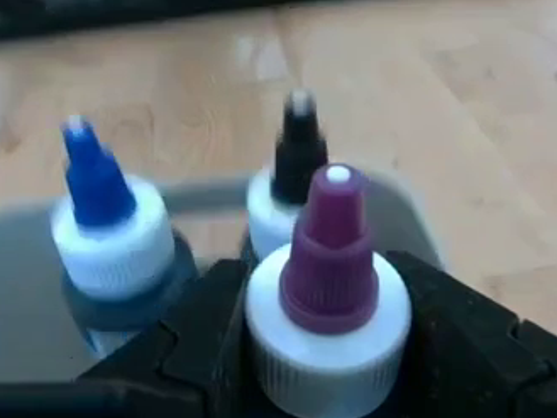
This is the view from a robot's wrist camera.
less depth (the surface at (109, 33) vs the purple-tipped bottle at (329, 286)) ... the purple-tipped bottle at (329, 286)
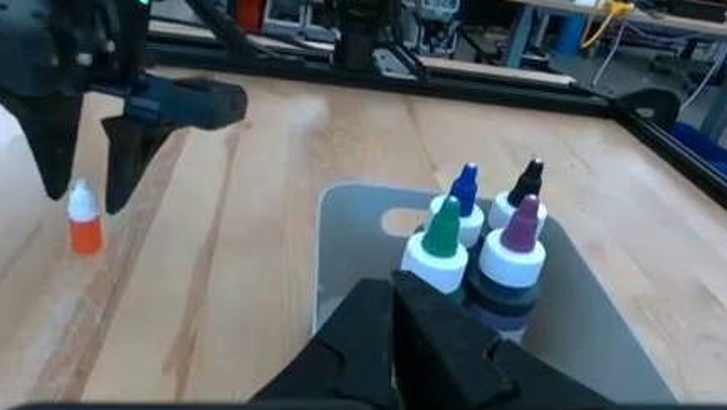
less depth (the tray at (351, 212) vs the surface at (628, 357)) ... the surface at (628, 357)
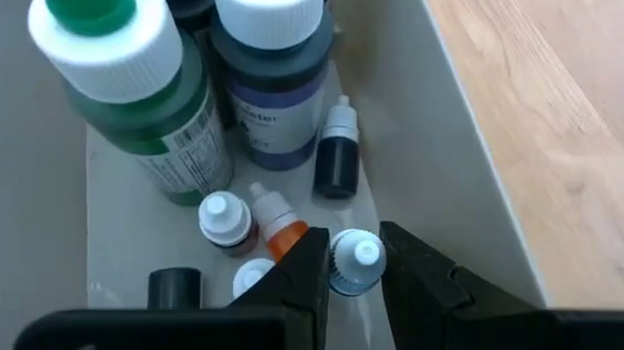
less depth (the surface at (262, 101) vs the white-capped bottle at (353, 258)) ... the white-capped bottle at (353, 258)
